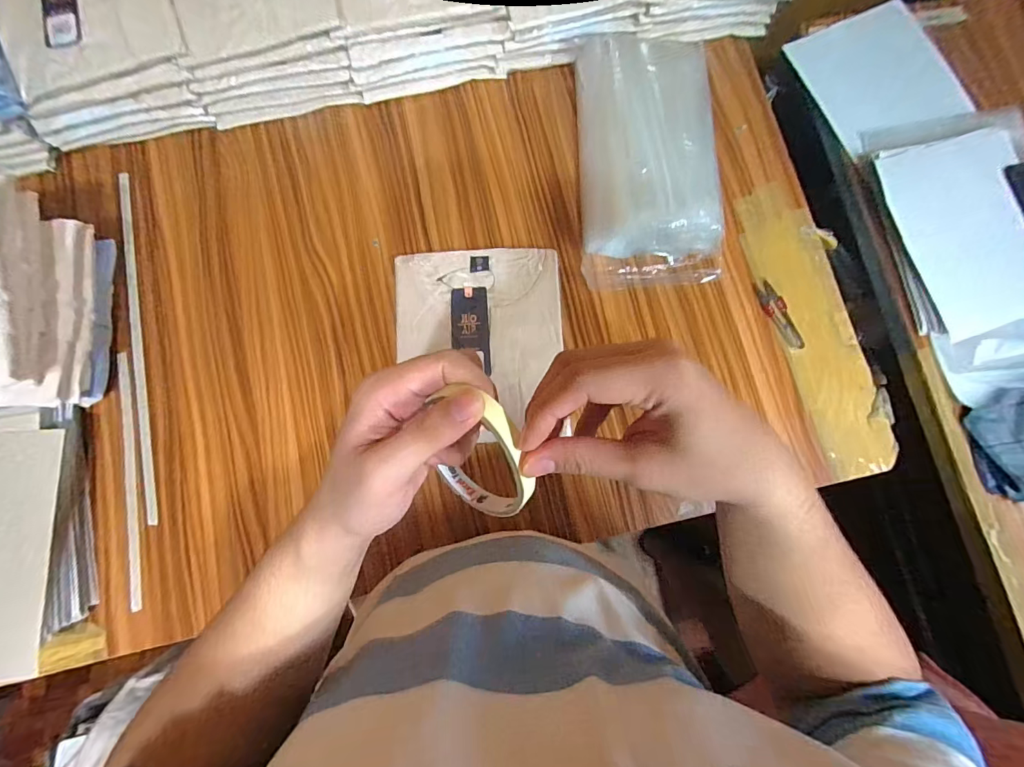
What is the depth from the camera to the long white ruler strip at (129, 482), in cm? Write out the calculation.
Opposite edges: (123, 352), (137, 611)
True size across the line of sight ≈ 32.6 cm
Size in the image = √((137 - 123)² + (611 - 352)²) = 259 px
Focal length ≈ 430 px
Depth = focal length · true size / size in the image = 430 · 32.6 / 259 = 54.1 cm
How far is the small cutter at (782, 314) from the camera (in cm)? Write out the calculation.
Opposite edges: (757, 282), (803, 348)
True size across the line of sight ≈ 10.8 cm
Size in the image = √((803 - 757)² + (348 - 282)²) = 80 px
Depth = focal length · true size / size in the image = 430 · 10.8 / 80 = 58.0 cm
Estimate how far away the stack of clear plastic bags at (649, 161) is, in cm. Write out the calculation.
Opposite edges: (634, 35), (646, 286)
True size across the line of sight ≈ 32.9 cm
Size in the image = √((646 - 634)² + (286 - 35)²) = 251 px
Depth = focal length · true size / size in the image = 430 · 32.9 / 251 = 56.4 cm
